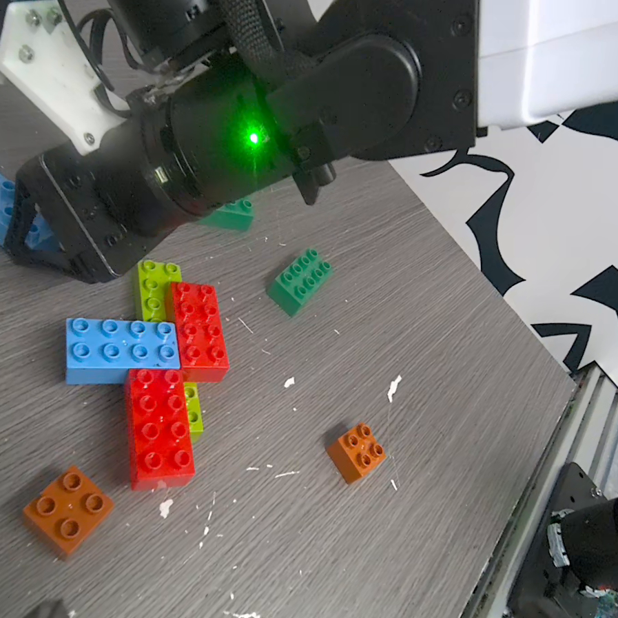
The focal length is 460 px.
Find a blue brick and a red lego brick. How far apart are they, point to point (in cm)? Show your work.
Blue brick: pixel (109, 345), depth ≈ 27.3 cm
Red lego brick: pixel (156, 388), depth ≈ 27.6 cm
Difference in the image plane ≈ 3.6 cm
Depth difference = 27.6 − 27.3 = 0.3 cm
Distance = √(difference in the image plane² + depth difference²) = √(3.6² + 0.3²) = 3.6 cm
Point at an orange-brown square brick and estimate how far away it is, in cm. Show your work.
Position in the image: (73, 506)
Opposite edges: (45, 489), (90, 533)
Span in pixels = √((90 − 45)² + (533 − 489)²) = 63 px
Actual span ≈ 3.2 cm
Distance from the camera = focal length × actual span ÷ span in pixels = 460 × 3.2 ÷ 63 = 23.4 cm
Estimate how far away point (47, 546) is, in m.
0.24
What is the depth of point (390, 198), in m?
0.61
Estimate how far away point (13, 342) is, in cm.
28.6
